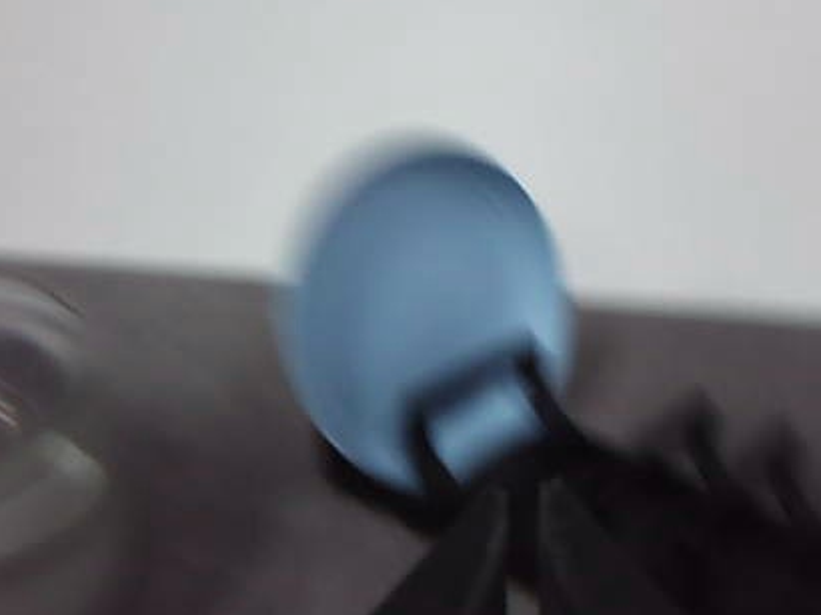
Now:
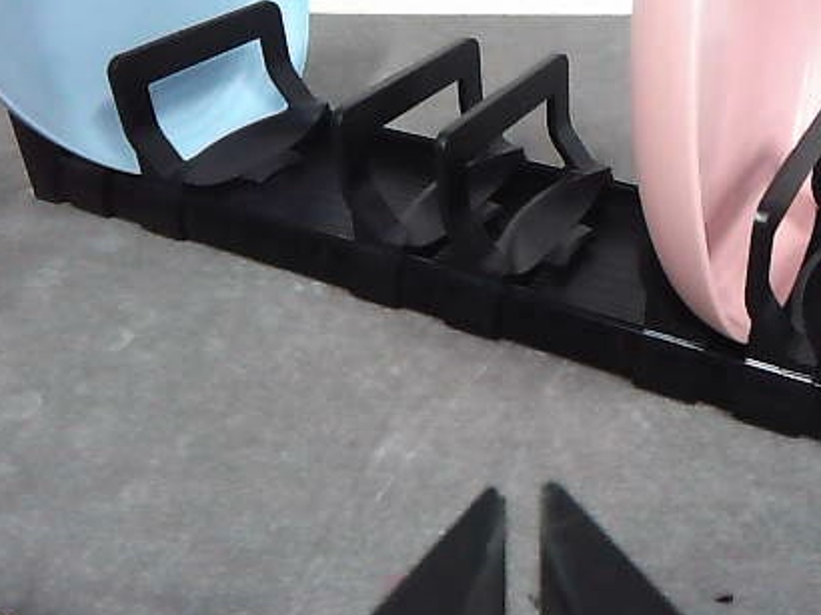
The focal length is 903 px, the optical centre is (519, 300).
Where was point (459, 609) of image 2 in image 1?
on the gripper
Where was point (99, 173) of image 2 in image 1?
[380, 482]
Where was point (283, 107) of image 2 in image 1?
[531, 421]
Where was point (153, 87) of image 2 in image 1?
[433, 414]
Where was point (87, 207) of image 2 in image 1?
[364, 504]
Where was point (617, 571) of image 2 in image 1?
on the gripper
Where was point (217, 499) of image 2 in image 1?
out of view
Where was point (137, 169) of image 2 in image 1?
[411, 485]
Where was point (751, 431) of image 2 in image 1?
out of view
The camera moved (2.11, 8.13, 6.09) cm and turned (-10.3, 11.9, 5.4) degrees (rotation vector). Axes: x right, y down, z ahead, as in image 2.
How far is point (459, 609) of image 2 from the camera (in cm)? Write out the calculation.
In image 1: it moves with the camera, so can't triangulate
Depth by eye ~ 8.9 cm
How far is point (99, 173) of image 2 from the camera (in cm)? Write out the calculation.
In image 1: (380, 482)
Lens distortion: small
Corrected for the turn = (380, 482) rotated by (10.3, -11.9, -5.4) degrees = (195, 344)
Shift in y = 344 - 173 = 171 px
Pixels from centre = 344 - 300 = 44 px
Depth = (focal length * move down - pixels from centre * move ahead) / shift = (903 * 8.13 - 44 * 6.09) / 171 = (7341.39 - 267.96) / 171 = 7073.43 / 171 = 41.4 cm
